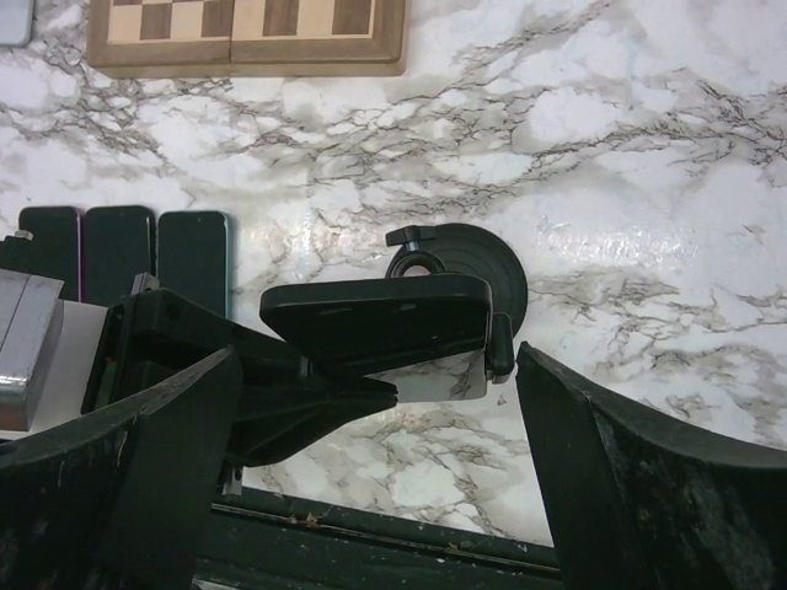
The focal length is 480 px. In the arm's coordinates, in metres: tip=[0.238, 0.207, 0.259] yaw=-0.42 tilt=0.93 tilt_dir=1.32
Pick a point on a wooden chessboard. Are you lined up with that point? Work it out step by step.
Wooden chessboard: at (138, 37)
Going straight down, the gripper lands at: (398, 354)
Offset right in the picture: about -0.267 m
Offset up in the picture: about 0.260 m
Picture right, in the arm's axes = (cos(yaw), sin(yaw)) = (cos(-0.42), sin(-0.42)) = (0.913, -0.408)
Picture up, in the arm's axes = (-sin(yaw), cos(yaw)) = (0.408, 0.913)
Move = offset right * picture right + offset up * picture up = -0.267 * (0.913, -0.408) + 0.260 * (0.408, 0.913) = (-0.138, 0.346) m
Goal = tip + move = (0.238, 0.207) + (-0.138, 0.346) = (0.100, 0.553) m
Length of the move = sqrt((-0.138)^2 + 0.346^2) = 0.373 m
Lined up (within 0.02 m)? 0.373 >= 0.02, so no
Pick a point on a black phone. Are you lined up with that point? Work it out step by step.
Black phone: at (55, 226)
Going straight down, the gripper lands at: (398, 354)
Offset right in the picture: about -0.371 m
Offset up in the picture: about 0.103 m
Picture right, in the arm's axes = (cos(yaw), sin(yaw)) = (cos(-0.42), sin(-0.42)) = (0.913, -0.408)
Picture up, in the arm's axes = (-sin(yaw), cos(yaw)) = (0.408, 0.913)
Move = offset right * picture right + offset up * picture up = -0.371 * (0.913, -0.408) + 0.103 * (0.408, 0.913) = (-0.297, 0.245) m
Goal = tip + move = (0.238, 0.207) + (-0.297, 0.245) = (-0.059, 0.452) m
Length of the move = sqrt((-0.297)^2 + 0.245^2) = 0.385 m
Lined up (within 0.02 m)? 0.385 >= 0.02, so no
